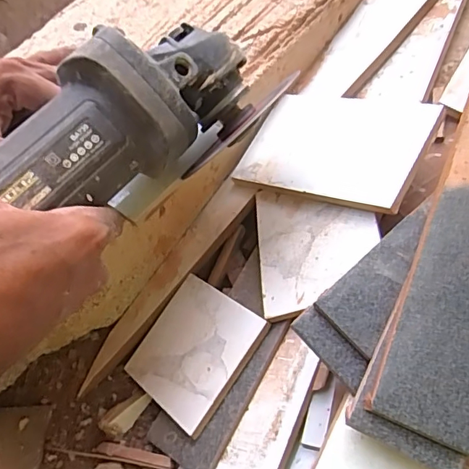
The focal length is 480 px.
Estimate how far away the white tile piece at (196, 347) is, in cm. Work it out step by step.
Opposite edges: (232, 298), (158, 405)
Physical size ≈ 9.6 cm
Size in the image = sqrt((232 - 158)^2 + (405 - 298)^2) = 130 px
Depth = focal length * physical size / size in the image = 480 * 9.6 / 130 = 35.4 cm
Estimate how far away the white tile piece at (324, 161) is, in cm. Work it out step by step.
Opposite edges: (231, 177), (442, 107)
Physical size ≈ 17.0 cm
Size in the image = sqrt((442 - 231)^2 + (177 - 107)^2) = 222 px
Depth = focal length * physical size / size in the image = 480 * 17.0 / 222 = 36.8 cm
